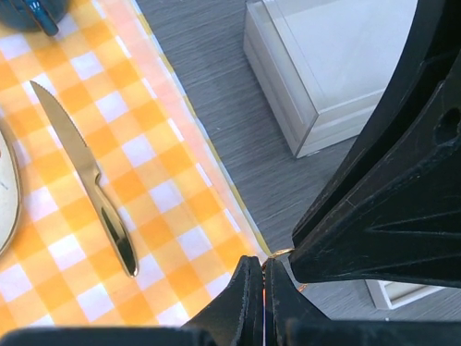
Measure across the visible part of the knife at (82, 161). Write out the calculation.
Physical span ≈ 19.6 cm
Endpoints: (47, 91), (137, 269)
Apparent span = √((137 - 47)² + (269 - 91)²) = 199 px
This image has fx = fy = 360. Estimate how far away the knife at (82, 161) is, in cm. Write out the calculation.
Distance from the camera = focal length · physical span / apparent span = 360 · 19.6 / 199 = 35.5 cm
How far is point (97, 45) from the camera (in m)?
0.363
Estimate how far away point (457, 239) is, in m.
0.122
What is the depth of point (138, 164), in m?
0.346
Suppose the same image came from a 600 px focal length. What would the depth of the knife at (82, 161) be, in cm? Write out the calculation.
Distance from the camera = focal length · physical span / apparent span = 600 · 19.6 / 199 = 59.1 cm
